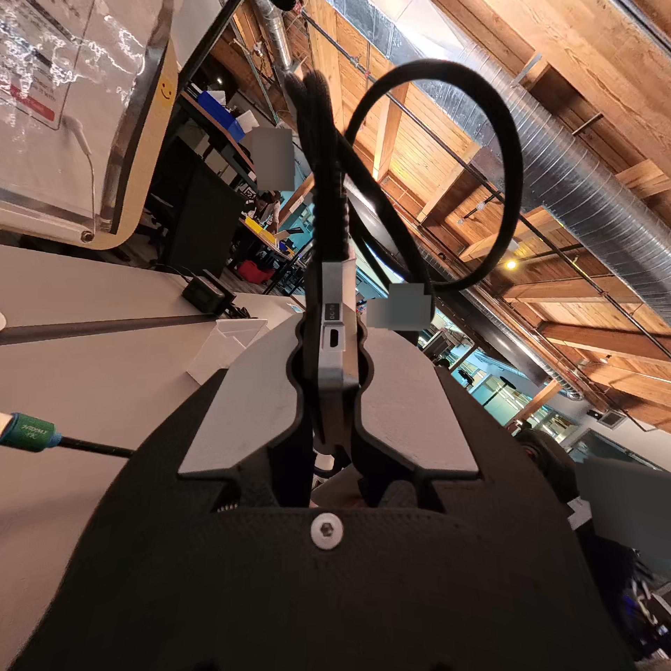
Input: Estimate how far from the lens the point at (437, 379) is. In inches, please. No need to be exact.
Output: 3 inches.
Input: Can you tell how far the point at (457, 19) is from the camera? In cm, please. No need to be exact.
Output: 255 centimeters.
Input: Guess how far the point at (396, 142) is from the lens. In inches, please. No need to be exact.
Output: 193 inches.
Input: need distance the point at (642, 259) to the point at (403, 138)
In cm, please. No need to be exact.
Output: 389 centimeters.
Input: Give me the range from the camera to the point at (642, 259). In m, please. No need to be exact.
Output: 2.10 meters.
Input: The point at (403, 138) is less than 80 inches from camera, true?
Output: No.
